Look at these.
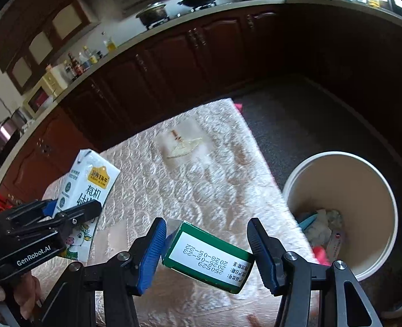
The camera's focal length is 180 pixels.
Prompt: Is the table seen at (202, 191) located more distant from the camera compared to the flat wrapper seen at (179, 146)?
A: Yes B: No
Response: B

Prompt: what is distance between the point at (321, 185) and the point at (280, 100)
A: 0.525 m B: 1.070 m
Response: B

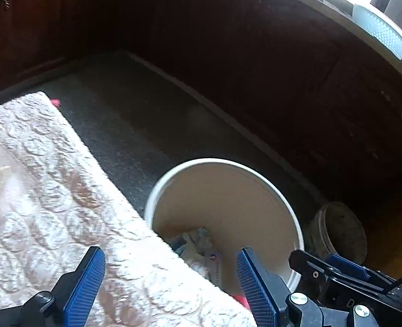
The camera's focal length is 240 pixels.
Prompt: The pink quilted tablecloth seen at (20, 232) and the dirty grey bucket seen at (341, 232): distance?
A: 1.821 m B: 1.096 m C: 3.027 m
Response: B

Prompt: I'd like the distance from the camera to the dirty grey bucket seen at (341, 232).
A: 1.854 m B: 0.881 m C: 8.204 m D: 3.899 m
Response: B

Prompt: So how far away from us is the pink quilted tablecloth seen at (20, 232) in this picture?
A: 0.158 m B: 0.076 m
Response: A

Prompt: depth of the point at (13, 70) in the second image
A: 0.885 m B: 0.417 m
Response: A

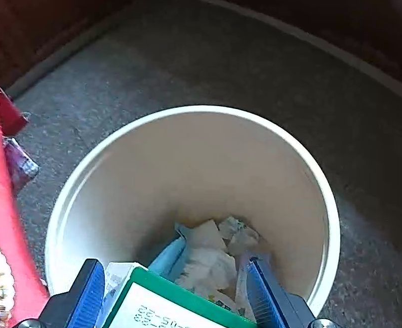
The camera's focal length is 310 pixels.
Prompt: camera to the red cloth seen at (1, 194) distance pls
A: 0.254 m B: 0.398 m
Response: A

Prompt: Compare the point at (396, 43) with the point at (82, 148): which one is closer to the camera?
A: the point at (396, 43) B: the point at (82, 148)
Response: A

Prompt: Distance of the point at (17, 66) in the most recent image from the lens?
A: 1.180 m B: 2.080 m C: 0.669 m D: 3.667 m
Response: A

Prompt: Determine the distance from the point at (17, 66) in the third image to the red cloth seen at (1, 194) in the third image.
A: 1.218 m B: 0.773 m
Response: A

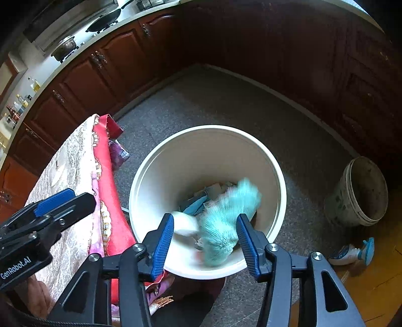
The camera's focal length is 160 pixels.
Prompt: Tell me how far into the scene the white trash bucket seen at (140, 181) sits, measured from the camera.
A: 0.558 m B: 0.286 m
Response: B

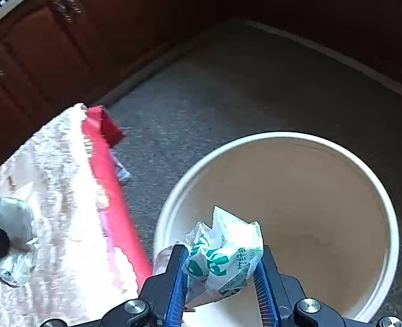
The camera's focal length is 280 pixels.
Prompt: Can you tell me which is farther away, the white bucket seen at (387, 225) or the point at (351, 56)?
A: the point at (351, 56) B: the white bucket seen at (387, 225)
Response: A

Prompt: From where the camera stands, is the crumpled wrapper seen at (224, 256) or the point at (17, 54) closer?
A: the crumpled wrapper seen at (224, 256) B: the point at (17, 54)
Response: A

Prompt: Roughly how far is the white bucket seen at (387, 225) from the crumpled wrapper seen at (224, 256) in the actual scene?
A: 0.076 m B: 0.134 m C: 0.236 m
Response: C

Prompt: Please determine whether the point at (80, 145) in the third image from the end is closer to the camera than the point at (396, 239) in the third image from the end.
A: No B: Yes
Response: A

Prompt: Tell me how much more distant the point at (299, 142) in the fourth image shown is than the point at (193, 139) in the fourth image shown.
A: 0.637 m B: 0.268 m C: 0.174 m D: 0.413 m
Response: D

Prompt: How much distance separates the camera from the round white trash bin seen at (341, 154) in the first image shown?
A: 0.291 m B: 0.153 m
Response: A

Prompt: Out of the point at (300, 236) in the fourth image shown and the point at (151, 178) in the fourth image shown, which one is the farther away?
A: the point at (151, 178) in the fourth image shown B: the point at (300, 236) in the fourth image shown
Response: B

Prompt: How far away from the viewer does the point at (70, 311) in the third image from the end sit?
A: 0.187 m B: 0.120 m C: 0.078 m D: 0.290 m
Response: C

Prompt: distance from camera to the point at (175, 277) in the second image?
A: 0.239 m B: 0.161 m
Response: B

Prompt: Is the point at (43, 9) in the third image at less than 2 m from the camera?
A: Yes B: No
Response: A

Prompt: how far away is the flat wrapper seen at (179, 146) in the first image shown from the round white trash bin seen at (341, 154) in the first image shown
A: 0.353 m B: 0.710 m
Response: A

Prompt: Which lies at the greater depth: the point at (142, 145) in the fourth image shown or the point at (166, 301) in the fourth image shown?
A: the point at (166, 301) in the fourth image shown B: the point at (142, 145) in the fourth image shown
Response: B

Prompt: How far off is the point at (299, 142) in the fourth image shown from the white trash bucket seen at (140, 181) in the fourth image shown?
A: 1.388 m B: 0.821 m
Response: B

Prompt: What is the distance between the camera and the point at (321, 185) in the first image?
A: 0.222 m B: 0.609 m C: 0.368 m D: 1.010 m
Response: C

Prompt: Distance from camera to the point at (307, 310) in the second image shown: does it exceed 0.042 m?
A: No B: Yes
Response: B

